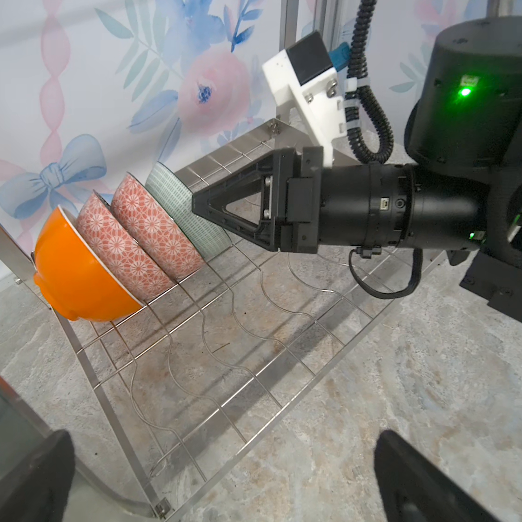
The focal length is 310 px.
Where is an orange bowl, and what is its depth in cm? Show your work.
Location: (81, 287)
Endpoints: (40, 234), (108, 320)
Size in pixels = sqrt((108 - 40)^2 + (320 - 234)^2) = 110 px
Real size: about 9.1 cm
Depth = focal length * real size / size in pixels = 310 * 9.1 / 110 = 25.6 cm
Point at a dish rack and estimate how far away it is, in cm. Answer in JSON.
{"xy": [202, 369], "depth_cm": 32.1}
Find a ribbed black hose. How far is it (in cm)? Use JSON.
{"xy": [357, 70], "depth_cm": 20.1}
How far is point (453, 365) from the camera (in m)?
0.300
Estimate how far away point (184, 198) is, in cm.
27.9
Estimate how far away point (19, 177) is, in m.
0.391
